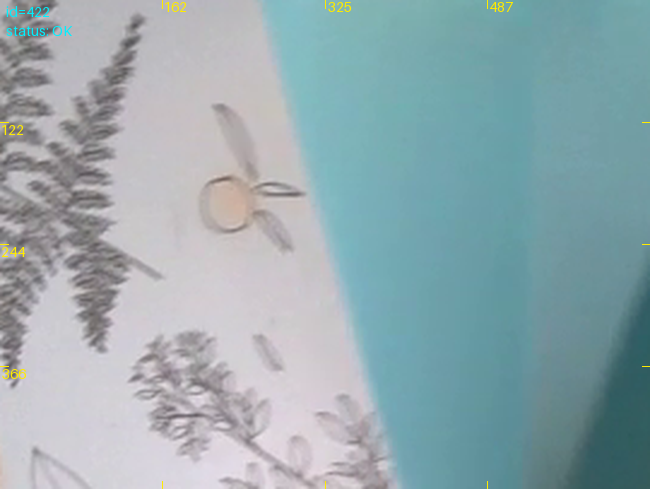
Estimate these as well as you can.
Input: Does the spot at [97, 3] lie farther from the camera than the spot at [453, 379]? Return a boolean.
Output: true
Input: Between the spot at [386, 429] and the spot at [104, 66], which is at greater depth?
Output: the spot at [104, 66]
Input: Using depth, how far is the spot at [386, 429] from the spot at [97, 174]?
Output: ~60 mm
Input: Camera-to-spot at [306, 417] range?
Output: ~132 mm
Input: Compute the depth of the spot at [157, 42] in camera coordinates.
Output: ~143 mm
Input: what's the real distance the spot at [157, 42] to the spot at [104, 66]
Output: ~10 mm
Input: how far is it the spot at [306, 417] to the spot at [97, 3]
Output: ~69 mm
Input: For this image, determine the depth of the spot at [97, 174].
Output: ~150 mm
